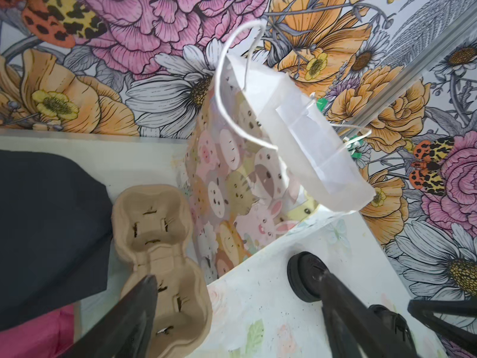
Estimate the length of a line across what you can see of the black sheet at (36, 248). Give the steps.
Physical size ≈ 18.6 cm
Edges: (36, 152), (36, 316)
Apparent size = 316 - 152 = 164 px
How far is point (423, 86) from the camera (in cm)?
59.7
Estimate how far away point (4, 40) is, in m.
0.269
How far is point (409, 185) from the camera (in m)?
0.631
